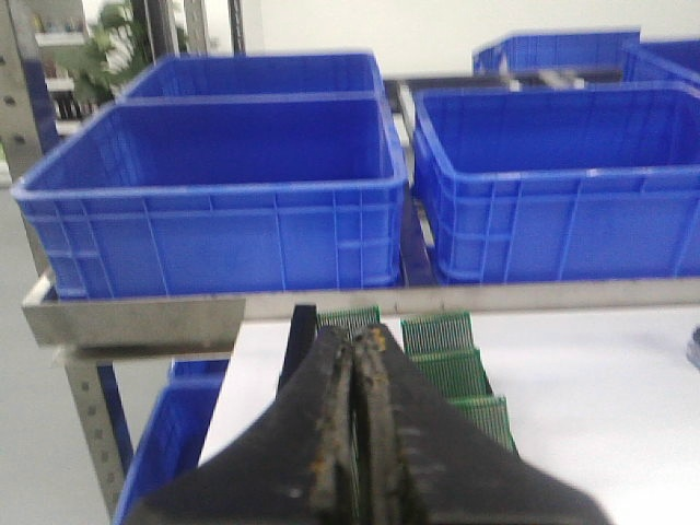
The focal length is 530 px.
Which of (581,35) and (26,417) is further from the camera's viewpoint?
(581,35)

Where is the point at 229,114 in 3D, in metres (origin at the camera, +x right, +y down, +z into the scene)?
(-0.194, -0.197, 0.855)

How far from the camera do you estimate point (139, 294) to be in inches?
25.25

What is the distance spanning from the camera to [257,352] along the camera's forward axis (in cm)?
58.8

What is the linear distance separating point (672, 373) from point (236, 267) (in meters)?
0.472

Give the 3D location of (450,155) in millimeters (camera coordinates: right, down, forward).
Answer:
(162, -135, 878)

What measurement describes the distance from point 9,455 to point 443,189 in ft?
4.751

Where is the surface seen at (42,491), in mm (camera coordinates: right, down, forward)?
(-752, 617, 1313)

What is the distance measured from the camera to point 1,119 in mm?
719

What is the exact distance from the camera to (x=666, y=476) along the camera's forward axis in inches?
16.72

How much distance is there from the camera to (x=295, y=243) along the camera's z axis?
0.609 meters

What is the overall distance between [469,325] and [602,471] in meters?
0.152

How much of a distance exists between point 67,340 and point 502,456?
69.8cm

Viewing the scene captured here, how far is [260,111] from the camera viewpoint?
85.3 cm

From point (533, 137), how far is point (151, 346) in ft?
2.131

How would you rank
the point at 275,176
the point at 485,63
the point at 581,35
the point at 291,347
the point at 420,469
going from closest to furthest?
the point at 420,469 < the point at 291,347 < the point at 275,176 < the point at 581,35 < the point at 485,63

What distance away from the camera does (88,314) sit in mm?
636

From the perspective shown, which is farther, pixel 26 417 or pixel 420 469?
pixel 26 417

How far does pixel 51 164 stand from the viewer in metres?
0.638

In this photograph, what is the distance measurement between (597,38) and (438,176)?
1.513 meters

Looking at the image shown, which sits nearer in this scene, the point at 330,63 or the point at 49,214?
the point at 49,214

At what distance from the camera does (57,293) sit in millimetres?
663

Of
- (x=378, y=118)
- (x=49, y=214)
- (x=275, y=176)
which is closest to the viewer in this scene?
(x=49, y=214)
